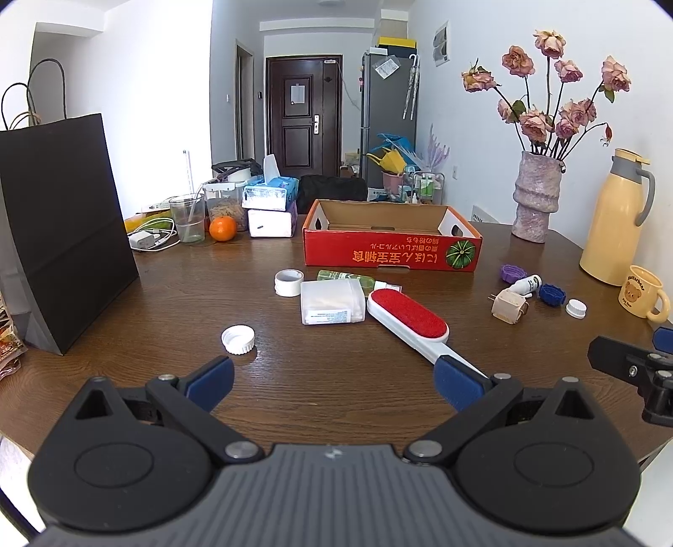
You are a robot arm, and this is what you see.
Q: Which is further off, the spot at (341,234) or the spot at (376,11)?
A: The spot at (376,11).
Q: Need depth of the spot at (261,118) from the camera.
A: ~4.17 m.
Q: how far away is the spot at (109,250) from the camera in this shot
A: ~0.44 m.
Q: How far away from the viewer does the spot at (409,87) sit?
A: ~2.70 m.
